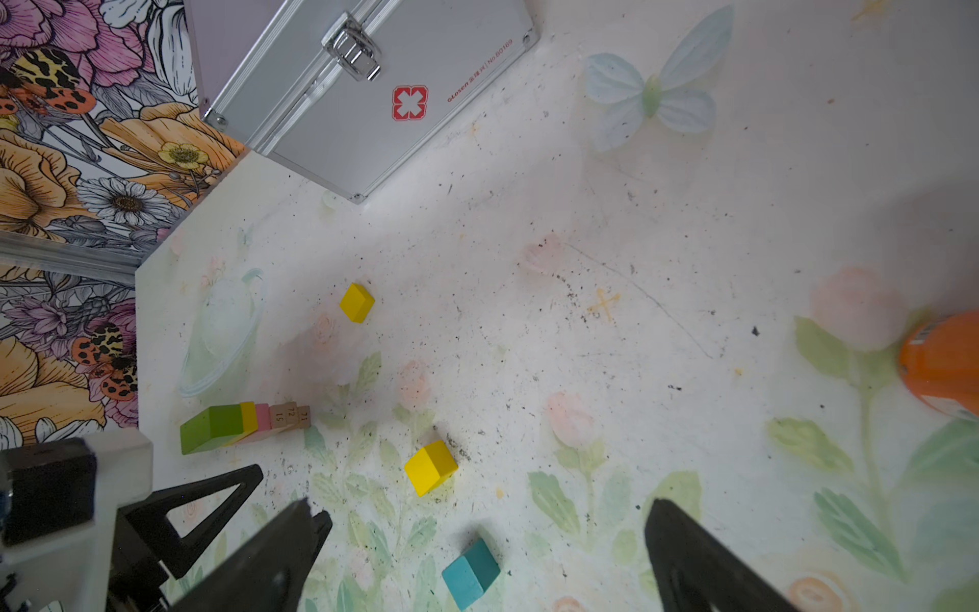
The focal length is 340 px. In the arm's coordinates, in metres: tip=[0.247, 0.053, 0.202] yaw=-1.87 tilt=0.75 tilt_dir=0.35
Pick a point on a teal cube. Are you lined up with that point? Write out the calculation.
Teal cube: at (470, 572)
Spot straight below the gripper: (600, 419)
Offset right in the picture ≈ -0.097 m
Offset up in the picture ≈ -0.113 m
Picture right, in the arm's axes = (cos(yaw), sin(yaw)) = (cos(-1.87), sin(-1.87)) = (-0.295, -0.956)
Picture up, in the arm's axes = (-sin(yaw), cos(yaw)) = (0.956, -0.295)
Move = offset right * picture right + offset up * picture up = -0.097 * (-0.295, -0.956) + (-0.113) * (0.956, -0.295) = (-0.079, 0.126) m
Target = tip + move = (0.247, 0.053) + (-0.079, 0.126) = (0.168, 0.179) m
Distance to move = sqrt((-0.079)^2 + 0.126^2) = 0.149 m
Lined up (within 0.02 m)? 0.149 >= 0.02, so no
